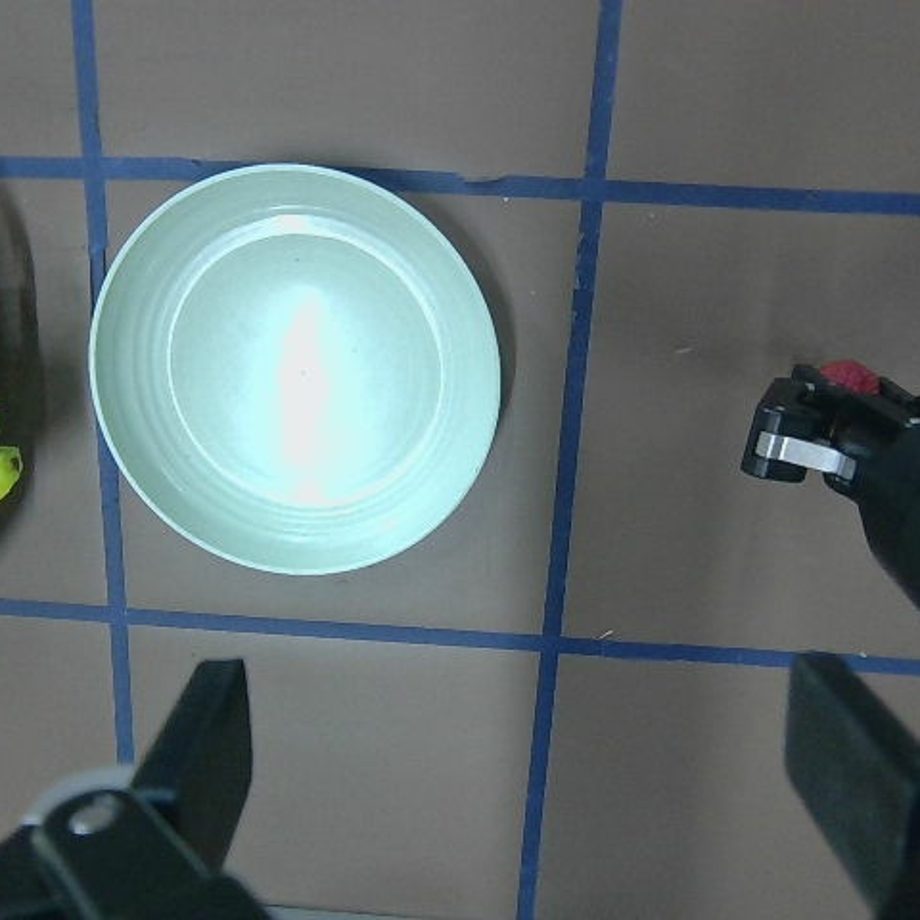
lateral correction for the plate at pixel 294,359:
Left
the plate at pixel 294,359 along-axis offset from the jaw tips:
29.8cm
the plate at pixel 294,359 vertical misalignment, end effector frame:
2.7cm up
